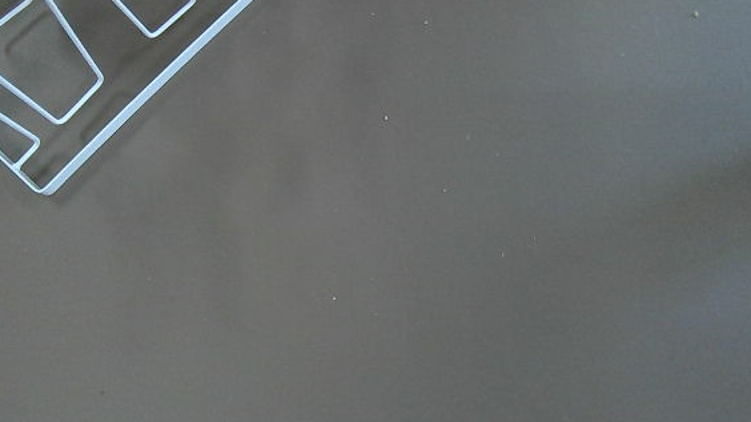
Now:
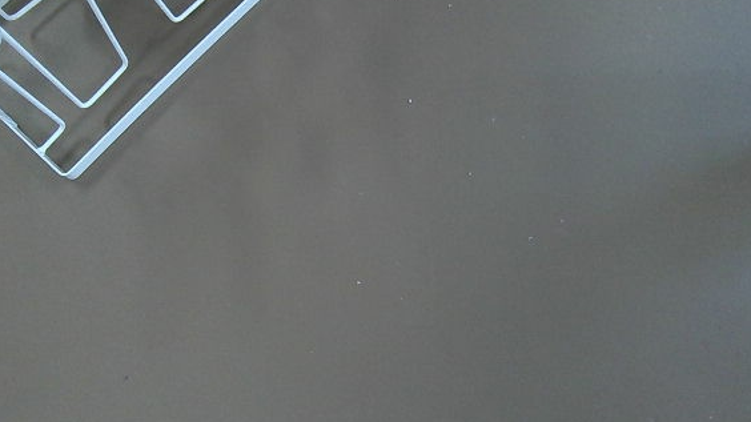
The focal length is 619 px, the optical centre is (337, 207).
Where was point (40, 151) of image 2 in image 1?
[15, 167]
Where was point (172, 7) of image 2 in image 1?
[148, 23]
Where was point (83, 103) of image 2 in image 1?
[57, 119]
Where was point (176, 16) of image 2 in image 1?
[151, 32]
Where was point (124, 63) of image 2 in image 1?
[99, 79]
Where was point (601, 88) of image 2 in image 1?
[574, 106]
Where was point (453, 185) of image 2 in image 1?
[427, 203]
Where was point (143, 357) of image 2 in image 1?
[119, 374]
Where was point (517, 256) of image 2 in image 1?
[489, 273]
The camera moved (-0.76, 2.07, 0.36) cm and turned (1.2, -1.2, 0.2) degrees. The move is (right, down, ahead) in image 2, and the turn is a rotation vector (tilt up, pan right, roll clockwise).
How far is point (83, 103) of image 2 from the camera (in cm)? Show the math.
In image 1: (57, 119)
Lens distortion: small
Corrected for the turn = (57, 119) rotated by (-1.2, 1.2, -0.2) degrees = (73, 134)
Disparity in y = 134 − 103 = 31 px
Pixels from centre = 134 − 207 = -73 px
Depth = (focal length × move down − pixels from centre × move ahead) / disparity = (619 × 2.07 − (-73) × 0.36) / 31 = (1281.33 − (-26.28)) / 31 = 1307.61 / 31 = 42.2 cm
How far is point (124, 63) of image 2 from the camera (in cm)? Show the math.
In image 1: (99, 79)
Lens distortion: small
Corrected for the turn = (99, 79) rotated by (-1.2, 1.2, -0.2) degrees = (114, 94)
Disparity in y = 94 − 63 = 31 px
Pixels from centre = 94 − 207 = -113 px
Depth = (focal length × move down − pixels from centre × move ahead) / disparity = (619 × 2.07 − (-113) × 0.36) / 31 = (1281.33 − (-40.68)) / 31 = 1322.01 / 31 = 42.6 cm
